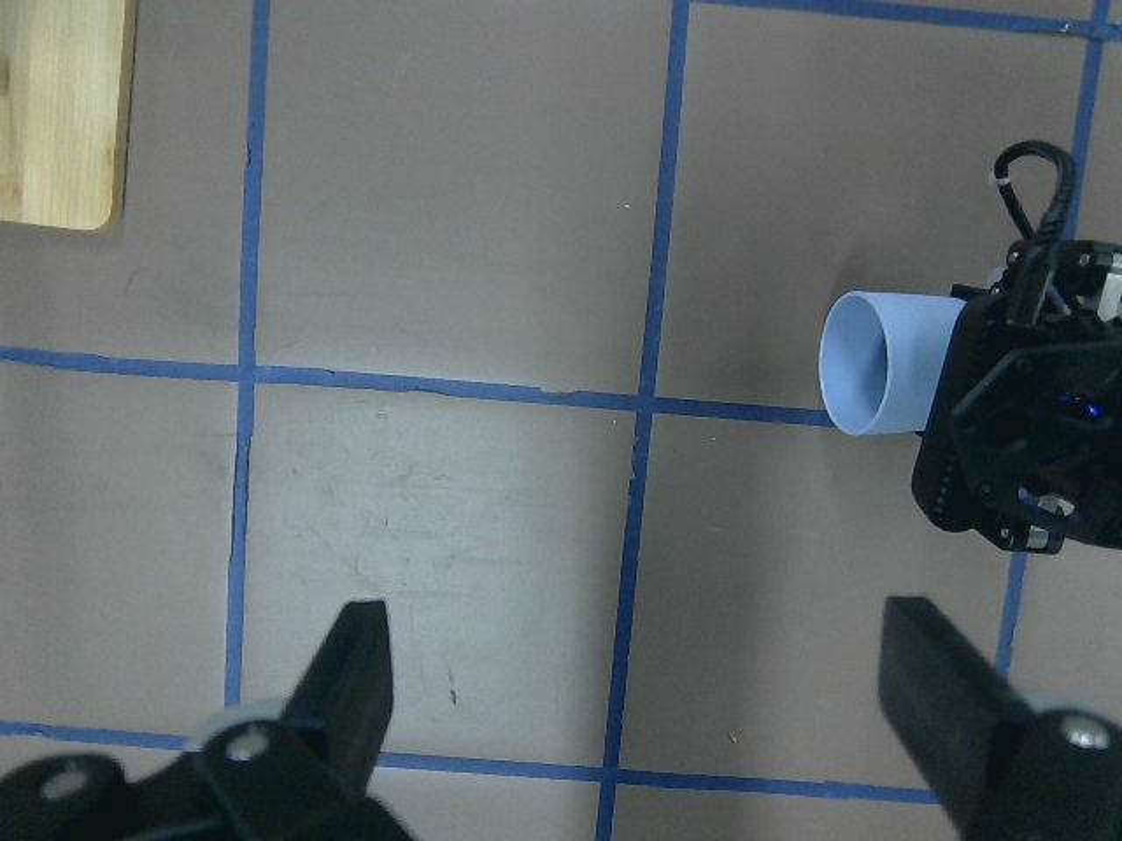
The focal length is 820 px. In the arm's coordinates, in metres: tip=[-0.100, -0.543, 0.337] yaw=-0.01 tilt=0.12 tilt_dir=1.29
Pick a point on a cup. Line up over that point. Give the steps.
Cup: pixel (898, 375)
Spot straight below the gripper: (589, 433)
Error right in the image ≈ 0.154 m
Error up in the image ≈ 0.036 m
Image right, in the arm's axes = (cos(yaw), sin(yaw)) = (cos(-0.01), sin(-0.01)) = (1.000, -0.010)
Image up, in the arm's axes = (-sin(yaw), cos(yaw)) = (0.010, 1.000)
Move = error right × image right + error up × image up = 0.154 × (1.000, -0.010) + 0.036 × (0.010, 1.000) = (0.154, 0.034) m
Target = tip + move = (-0.100, -0.543) + (0.154, 0.034) = (0.054, -0.509) m
Length of the move = √(0.154² + 0.034²) = 0.158 m
Lined up before moving (within 0.02 m)? 0.158 ≥ 0.02, so no
